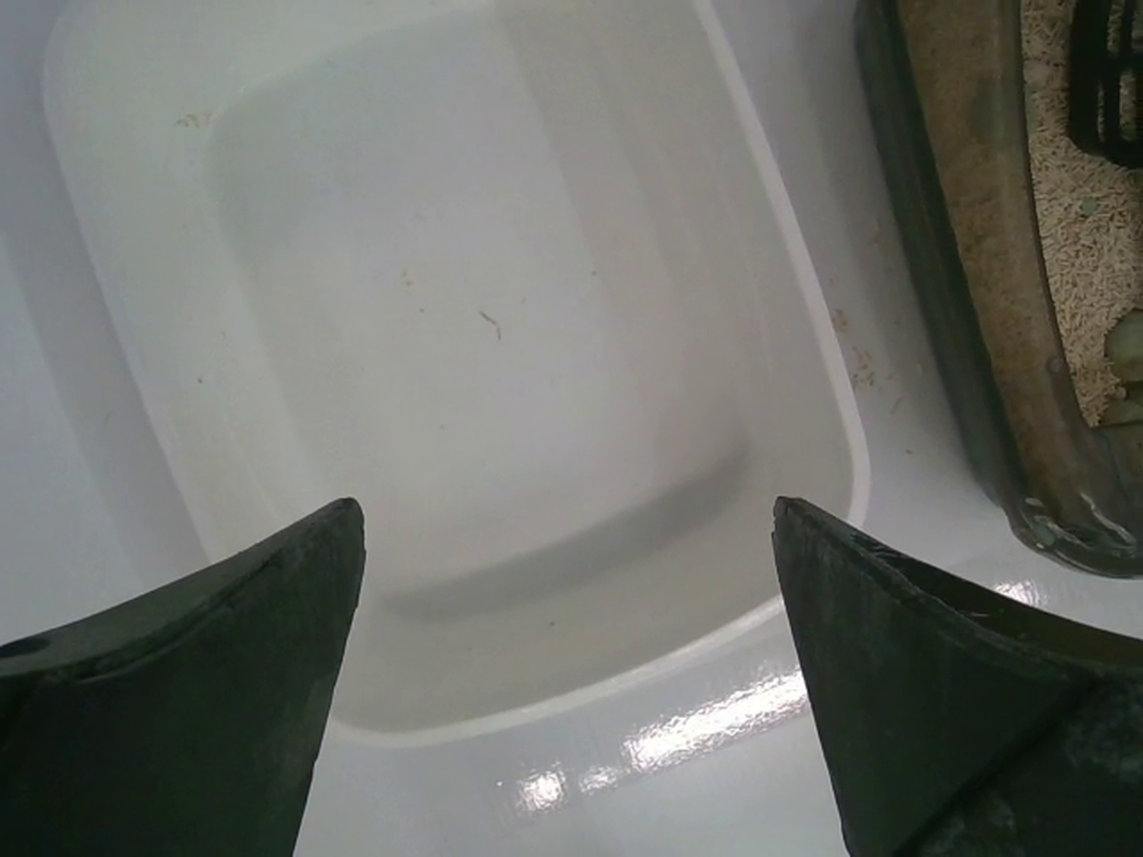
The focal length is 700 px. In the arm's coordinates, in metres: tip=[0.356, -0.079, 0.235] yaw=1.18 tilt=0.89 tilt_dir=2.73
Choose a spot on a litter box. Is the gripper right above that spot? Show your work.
Litter box: at (942, 61)
Going straight down, the gripper lands at: (561, 471)
Error right in the picture ≈ 0.164 m
Error up in the picture ≈ 0.179 m
Picture right, in the arm's axes = (cos(yaw), sin(yaw)) = (cos(1.18), sin(1.18)) = (0.381, 0.925)
Picture up, in the arm's axes = (-sin(yaw), cos(yaw)) = (-0.925, 0.381)
Move = error right × picture right + error up × picture up = 0.164 × (0.381, 0.925) + 0.179 × (-0.925, 0.381) = (-0.103, 0.220) m
Goal = tip + move = (0.356, -0.079) + (-0.103, 0.220) = (0.253, 0.141) m
Length of the move = √((-0.103)² + 0.220²) = 0.243 m
Lined up (within 0.02 m)? 0.243 ≥ 0.02, so no
